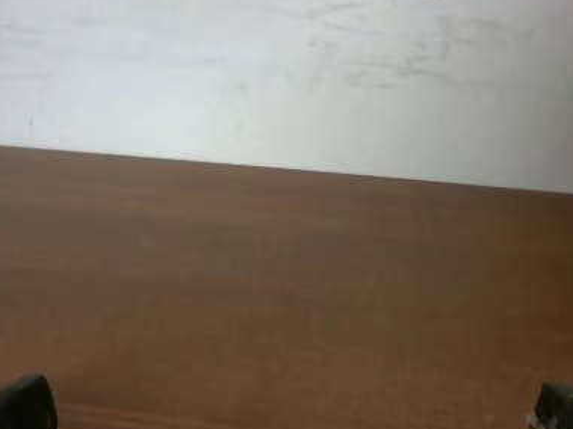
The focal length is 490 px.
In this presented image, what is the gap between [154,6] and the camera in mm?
557

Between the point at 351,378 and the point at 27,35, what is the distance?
53.5cm

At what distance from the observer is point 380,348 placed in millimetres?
355

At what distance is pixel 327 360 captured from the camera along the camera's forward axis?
0.341m

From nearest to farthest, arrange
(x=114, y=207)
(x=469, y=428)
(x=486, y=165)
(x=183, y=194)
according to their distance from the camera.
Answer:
(x=469, y=428), (x=114, y=207), (x=183, y=194), (x=486, y=165)

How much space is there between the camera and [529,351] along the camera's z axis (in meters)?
0.362

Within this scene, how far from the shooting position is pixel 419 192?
1.970 feet

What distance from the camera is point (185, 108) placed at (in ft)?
2.006

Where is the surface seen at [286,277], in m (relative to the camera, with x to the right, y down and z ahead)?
(0.000, 0.055, 0.428)

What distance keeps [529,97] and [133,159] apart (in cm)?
49.2

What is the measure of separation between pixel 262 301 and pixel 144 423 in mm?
137

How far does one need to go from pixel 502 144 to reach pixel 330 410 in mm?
442

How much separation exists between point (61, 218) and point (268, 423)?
316 millimetres

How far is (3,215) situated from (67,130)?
18.0 centimetres

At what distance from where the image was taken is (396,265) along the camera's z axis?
45.6cm

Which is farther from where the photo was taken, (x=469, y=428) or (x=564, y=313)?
(x=564, y=313)

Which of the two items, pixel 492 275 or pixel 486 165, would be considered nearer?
pixel 492 275

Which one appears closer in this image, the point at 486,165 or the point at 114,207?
the point at 114,207

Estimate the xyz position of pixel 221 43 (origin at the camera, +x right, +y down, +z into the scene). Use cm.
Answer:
(-7.5, -19.8, 57.2)

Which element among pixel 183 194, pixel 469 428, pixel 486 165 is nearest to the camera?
pixel 469 428

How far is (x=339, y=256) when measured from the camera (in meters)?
0.463

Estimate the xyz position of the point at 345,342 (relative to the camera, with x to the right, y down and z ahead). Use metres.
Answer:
(0.044, 0.094, 0.360)

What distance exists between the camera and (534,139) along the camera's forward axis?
0.603 meters
